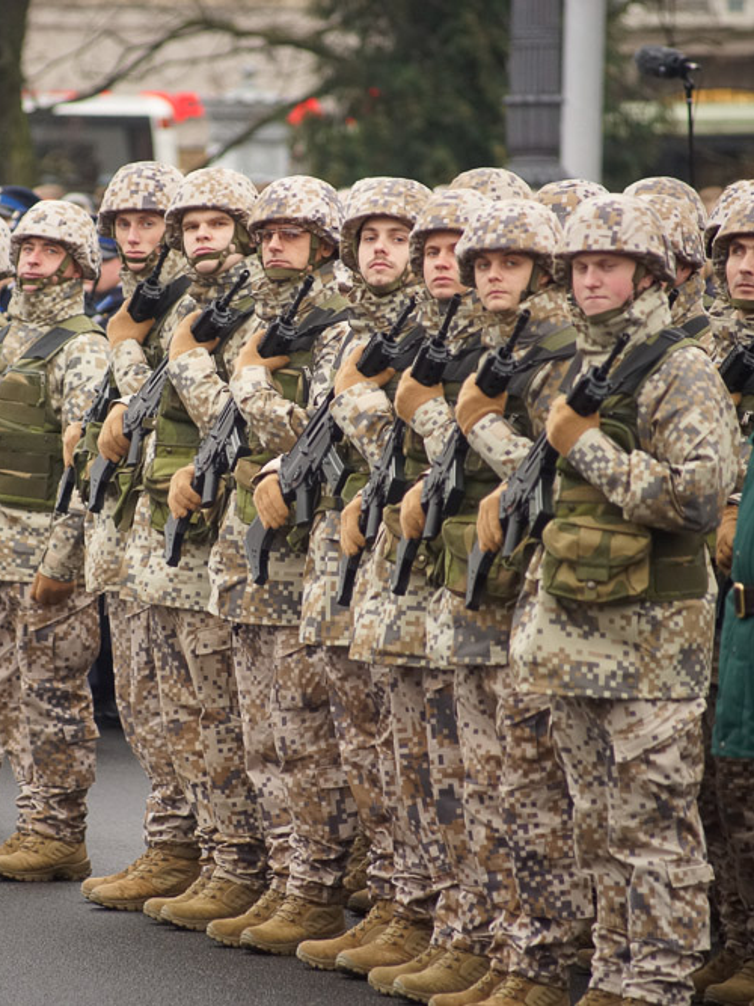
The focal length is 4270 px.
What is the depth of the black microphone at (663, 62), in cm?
1923.4
